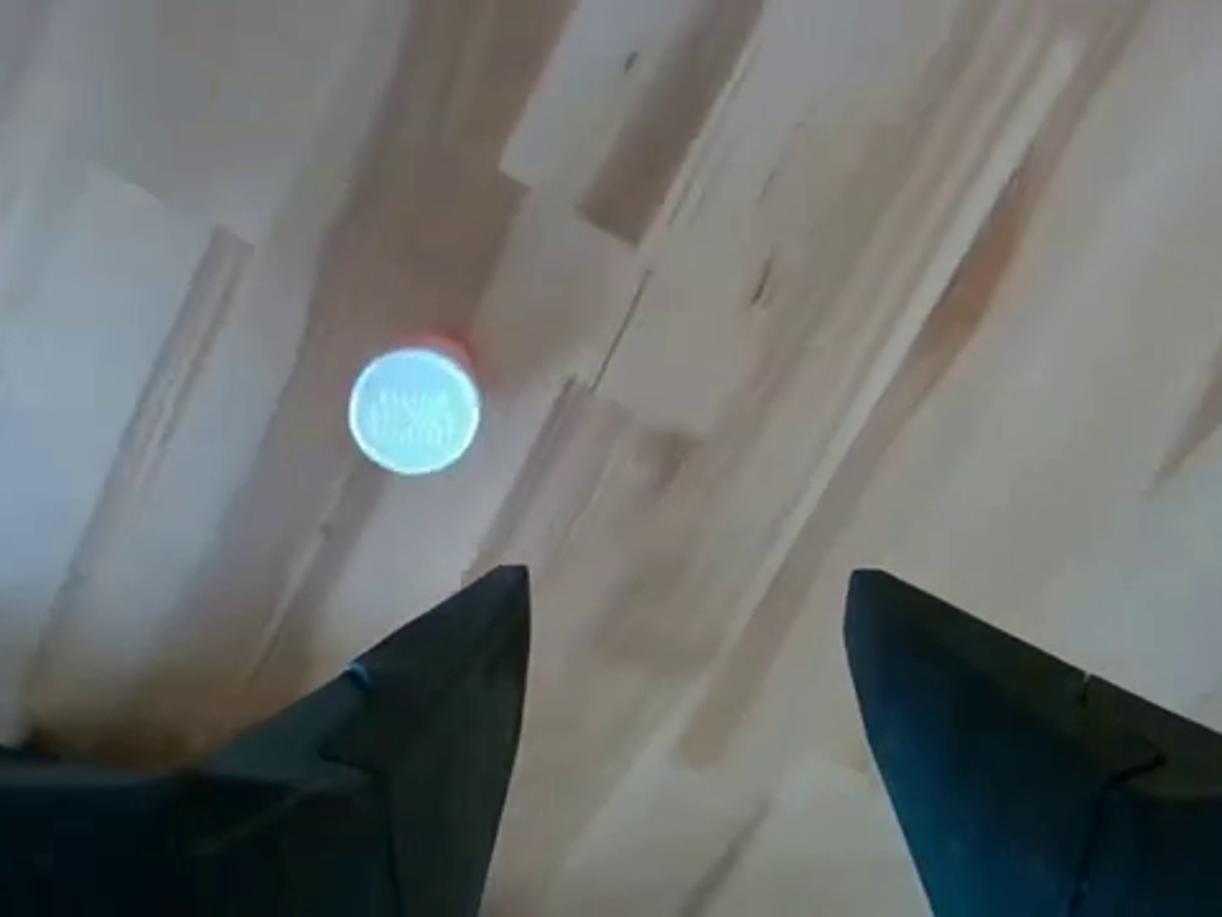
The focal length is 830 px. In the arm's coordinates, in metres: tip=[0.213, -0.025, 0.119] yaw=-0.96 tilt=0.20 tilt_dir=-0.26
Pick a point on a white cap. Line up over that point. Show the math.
White cap: pixel (416, 398)
Where the gripper would land: (592, 428)
Gap right in the image ≈ -0.044 m
Gap up in the image ≈ 0.019 m
Image right, in the arm's axes = (cos(yaw), sin(yaw)) = (cos(-0.96), sin(-0.96)) = (0.574, -0.819)
Image up, in the arm's axes = (-sin(yaw), cos(yaw)) = (0.819, 0.574)
Move = gap right * image right + gap up * image up = -0.044 * (0.574, -0.819) + 0.019 * (0.819, 0.574) = (-0.010, 0.047) m
Goal = tip + move = (0.213, -0.025) + (-0.010, 0.047) = (0.203, 0.022) m
Length of the move = sqrt((-0.010)^2 + 0.047^2) = 0.048 m
Lined up already (within 0.02 m)? 0.048 >= 0.02, so no
